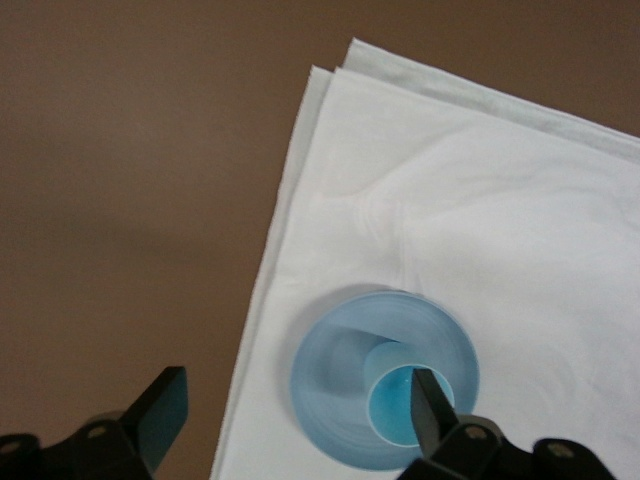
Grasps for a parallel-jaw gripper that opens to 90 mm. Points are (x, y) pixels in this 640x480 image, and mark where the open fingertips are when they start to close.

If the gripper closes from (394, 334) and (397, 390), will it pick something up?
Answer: Yes

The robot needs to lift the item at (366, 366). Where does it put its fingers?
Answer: [[361, 351], [402, 383]]

